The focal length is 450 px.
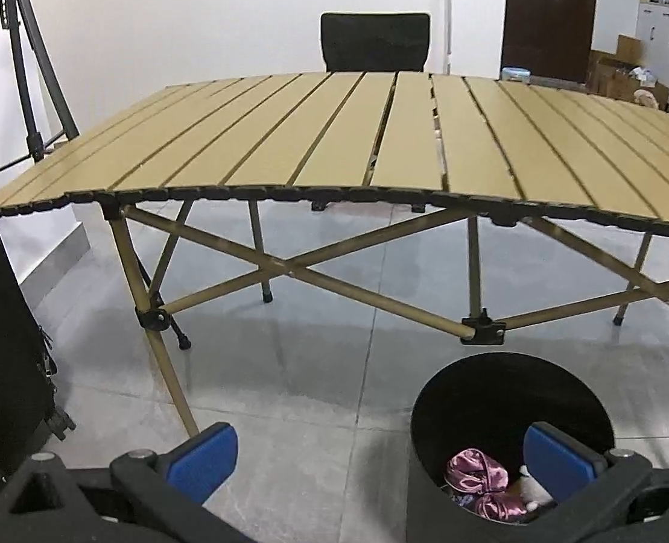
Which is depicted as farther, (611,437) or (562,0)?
(562,0)

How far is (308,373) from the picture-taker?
851mm

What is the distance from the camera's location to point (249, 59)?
6.291 ft

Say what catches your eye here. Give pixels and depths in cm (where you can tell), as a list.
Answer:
- tripod (17, 47)
- bin (511, 390): 50.3 cm

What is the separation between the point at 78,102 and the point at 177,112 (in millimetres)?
2099

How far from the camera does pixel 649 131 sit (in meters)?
0.524

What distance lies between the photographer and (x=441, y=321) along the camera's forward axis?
1.512ft

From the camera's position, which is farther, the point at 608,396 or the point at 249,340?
the point at 249,340

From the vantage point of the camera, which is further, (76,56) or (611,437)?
(76,56)

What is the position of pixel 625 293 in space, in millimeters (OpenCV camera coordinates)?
(313, 18, 414)

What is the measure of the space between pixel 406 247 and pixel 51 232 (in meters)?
1.058

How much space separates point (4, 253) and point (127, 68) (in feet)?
5.951

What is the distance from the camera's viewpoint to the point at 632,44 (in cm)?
316.3

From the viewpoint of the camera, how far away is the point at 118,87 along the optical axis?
207.1cm

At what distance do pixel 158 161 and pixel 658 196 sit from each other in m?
0.486

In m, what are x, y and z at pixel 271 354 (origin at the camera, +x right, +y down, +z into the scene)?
(-0.130, 0.167, 0.901)

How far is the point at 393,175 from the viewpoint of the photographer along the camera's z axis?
352 millimetres

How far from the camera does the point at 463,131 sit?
1.501 ft
